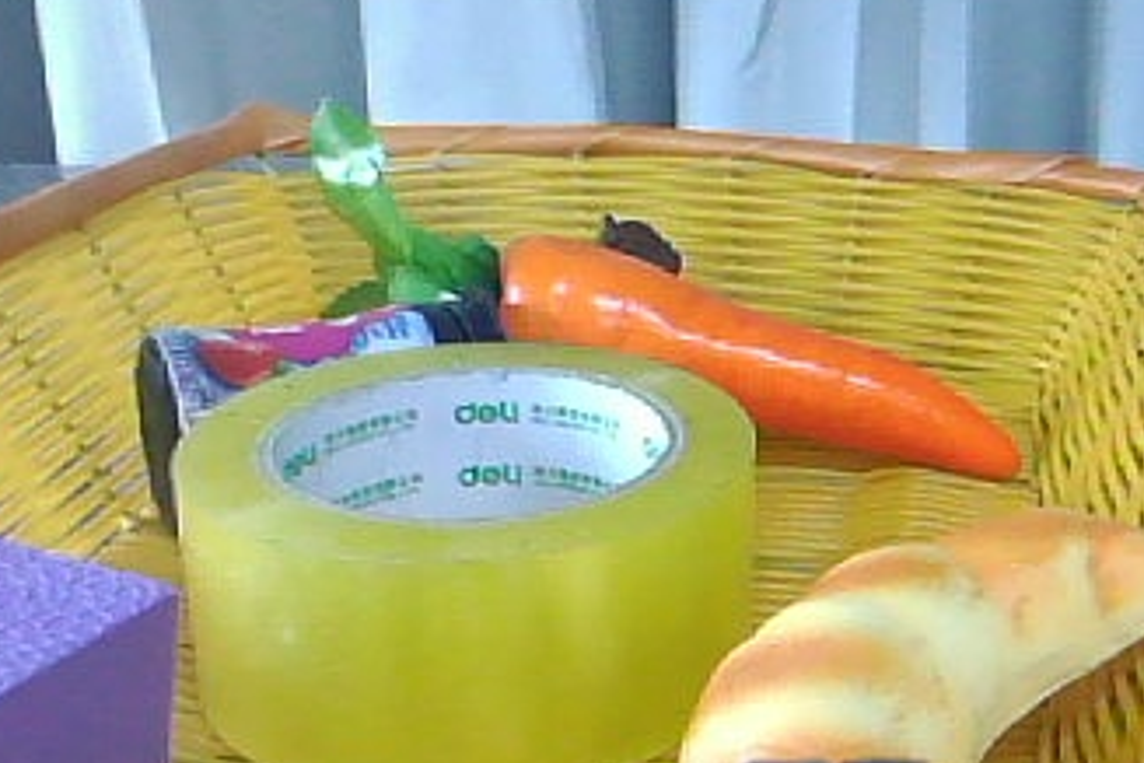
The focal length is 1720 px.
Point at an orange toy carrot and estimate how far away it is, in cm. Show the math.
Pixel: (823, 386)
Edge pixels: (502, 271), (1018, 459)
Span in pixels = sqrt((1018 - 502)**2 + (459 - 271)**2) = 549 px
Physical span ~ 13.9 cm
Distance from the camera = focal length * physical span / span in pixels = 1720 * 13.9 / 549 = 43.5 cm
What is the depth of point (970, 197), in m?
0.51
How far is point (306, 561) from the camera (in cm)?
29.1
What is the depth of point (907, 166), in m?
0.52
